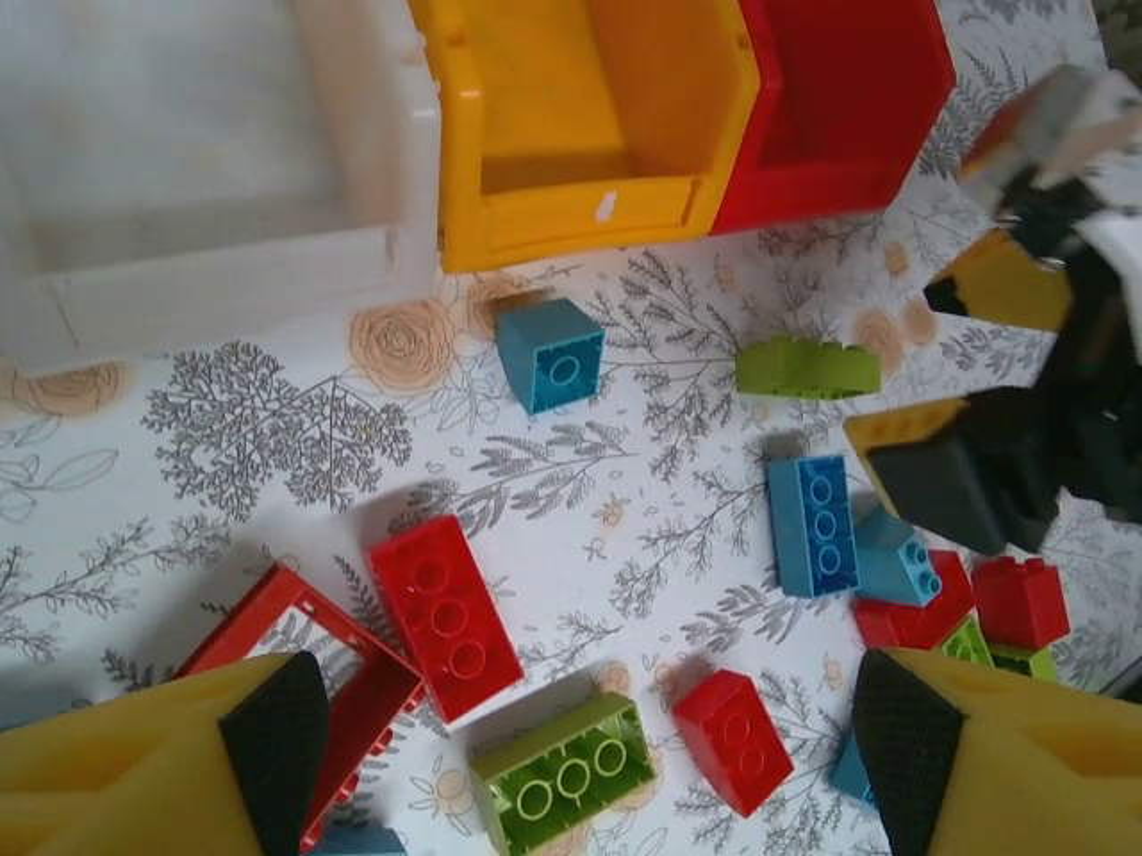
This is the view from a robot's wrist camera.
Input: Suppose the robot is aiming for the lime brick seen at (x=562, y=773) but is positioned above the blue brick seen at (x=810, y=519) by mistake. To fix this, should it move right or left?
Output: left
Input: If you kept only the pixel columns with index above width / 2, would the blue brick seen at (x=810, y=519) still be visible?
Output: yes
Input: If you slide a card upward over the picture from the bottom, which of the blue brick seen at (x=810, y=519) or the lime brick seen at (x=562, y=773) disappears later?
Output: the blue brick
